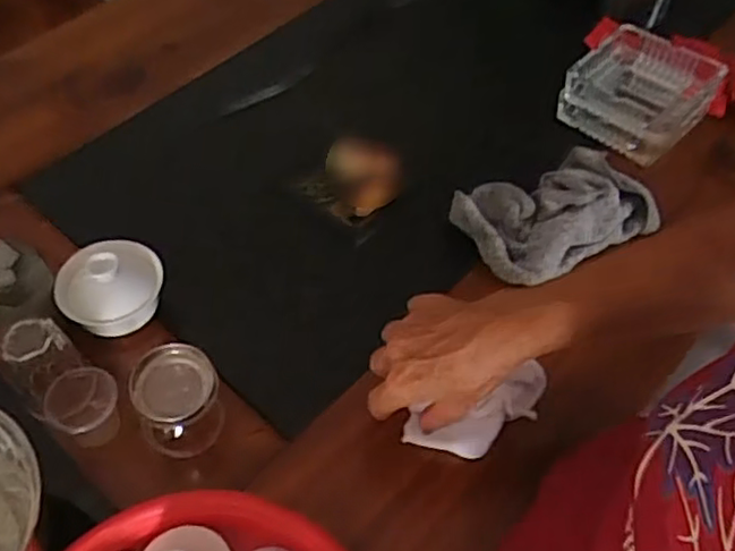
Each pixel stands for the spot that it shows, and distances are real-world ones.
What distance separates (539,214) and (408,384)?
0.27 m

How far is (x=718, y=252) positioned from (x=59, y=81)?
0.68 meters

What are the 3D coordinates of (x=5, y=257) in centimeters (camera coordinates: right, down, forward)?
(-28.1, -1.4, 55.5)

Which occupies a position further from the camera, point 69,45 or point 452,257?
point 69,45

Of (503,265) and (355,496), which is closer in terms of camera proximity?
(355,496)

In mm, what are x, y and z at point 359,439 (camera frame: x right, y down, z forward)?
(-6, 127, 567)

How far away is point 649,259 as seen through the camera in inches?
17.40

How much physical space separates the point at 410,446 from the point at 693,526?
29.3 centimetres

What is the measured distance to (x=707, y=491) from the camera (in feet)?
0.95

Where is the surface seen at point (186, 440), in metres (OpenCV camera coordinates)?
(-0.140, 0.127, 0.560)

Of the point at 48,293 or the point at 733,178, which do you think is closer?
the point at 48,293

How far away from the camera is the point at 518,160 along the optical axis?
0.98 meters

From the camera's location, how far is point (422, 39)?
1.02 metres

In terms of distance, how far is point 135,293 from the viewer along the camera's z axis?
58.7cm

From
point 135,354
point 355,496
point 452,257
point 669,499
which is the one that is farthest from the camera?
point 452,257

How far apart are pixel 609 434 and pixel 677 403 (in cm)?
20.9

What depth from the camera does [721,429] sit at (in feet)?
0.98

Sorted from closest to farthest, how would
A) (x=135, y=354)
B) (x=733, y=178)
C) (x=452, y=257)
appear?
1. (x=135, y=354)
2. (x=452, y=257)
3. (x=733, y=178)

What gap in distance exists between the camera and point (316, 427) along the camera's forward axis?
0.57m

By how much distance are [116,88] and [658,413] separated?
2.244 feet

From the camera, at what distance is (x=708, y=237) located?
16.86 inches

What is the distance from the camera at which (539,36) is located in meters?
1.05

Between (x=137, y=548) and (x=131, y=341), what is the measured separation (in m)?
0.18
